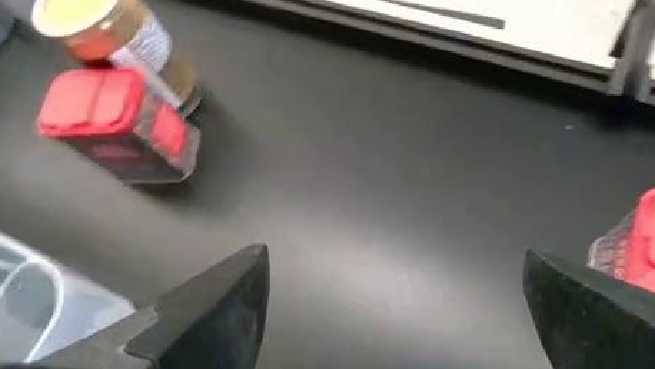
[INFO] estimated depth of the spot at (x=465, y=103) (cm): 33.7
[INFO] the spot at (x=43, y=90) camera distance (cm): 43.5
[INFO] farther one between the spot at (x=488, y=355) and the spot at (x=60, y=57): spot at (x=60, y=57)
[INFO] additional distance the spot at (x=414, y=283) beyond the spot at (x=179, y=303) (cm): 21.4
[INFO] depth of the spot at (x=193, y=325) (cm): 7.0
[INFO] the spot at (x=414, y=283) → the spot at (x=465, y=103) length (cm): 13.9
